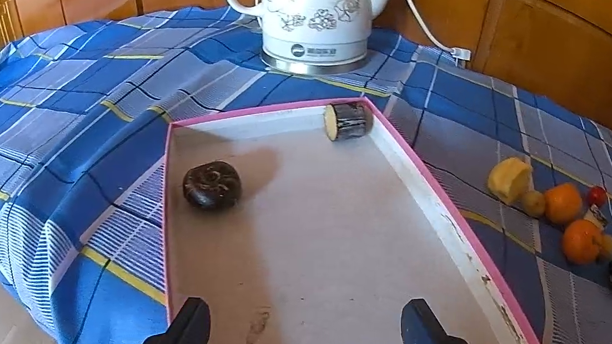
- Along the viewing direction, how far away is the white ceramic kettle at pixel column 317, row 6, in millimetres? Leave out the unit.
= 353
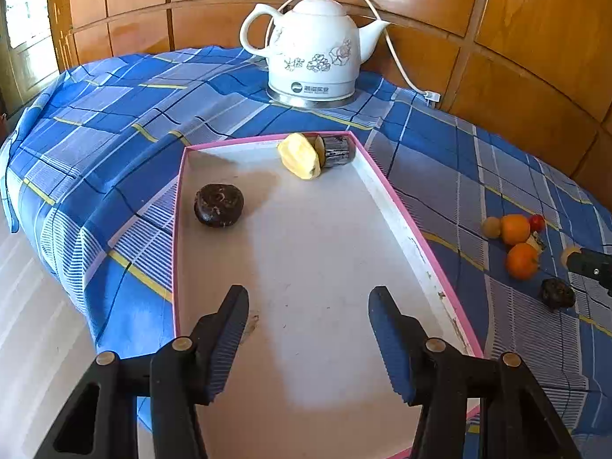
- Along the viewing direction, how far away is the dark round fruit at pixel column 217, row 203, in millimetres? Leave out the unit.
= 218
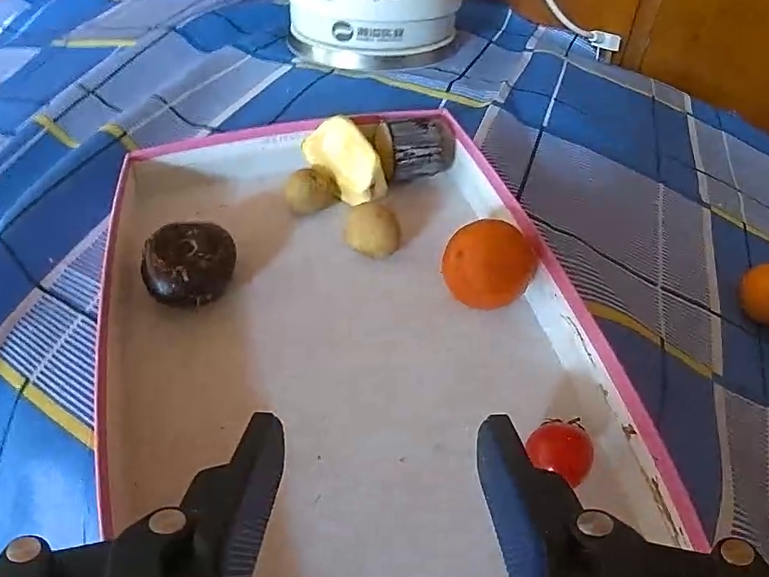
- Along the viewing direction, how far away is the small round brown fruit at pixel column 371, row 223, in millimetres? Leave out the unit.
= 229
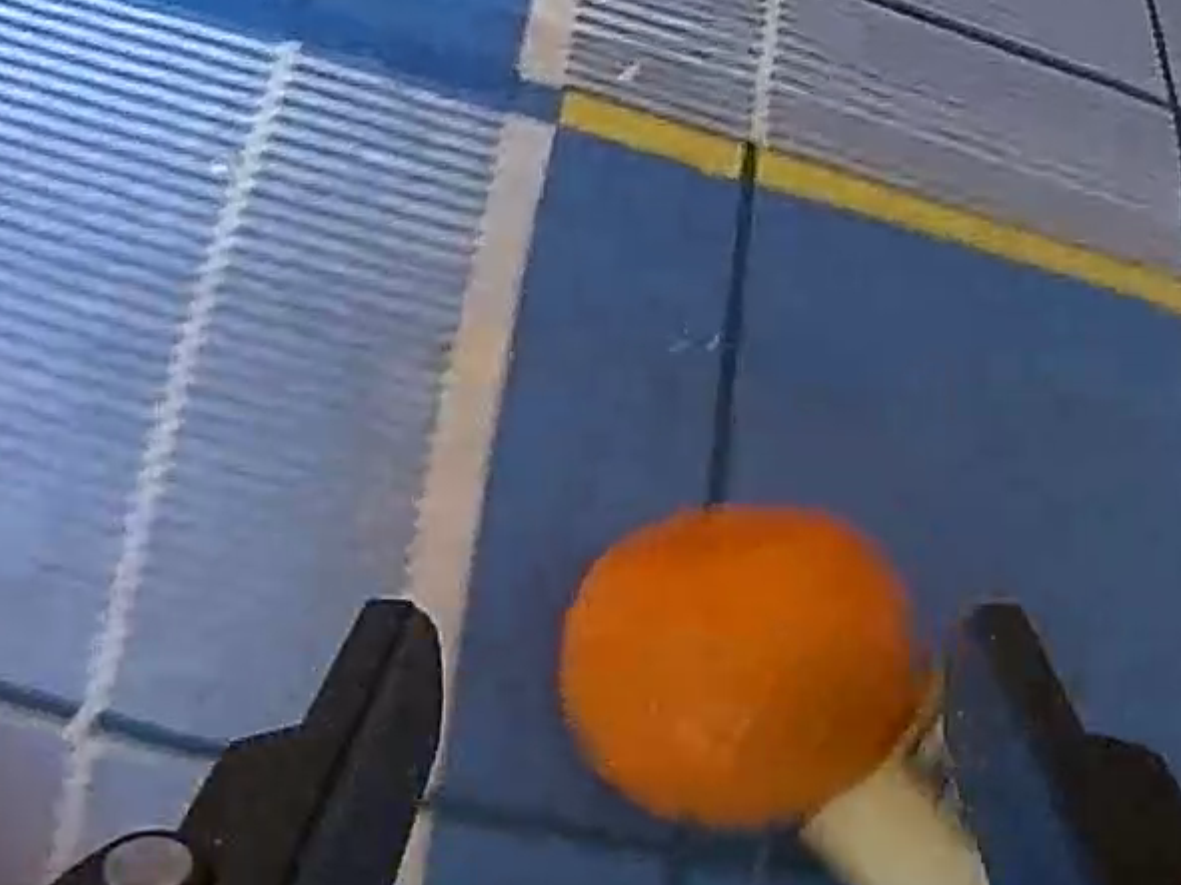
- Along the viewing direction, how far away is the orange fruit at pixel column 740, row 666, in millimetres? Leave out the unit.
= 131
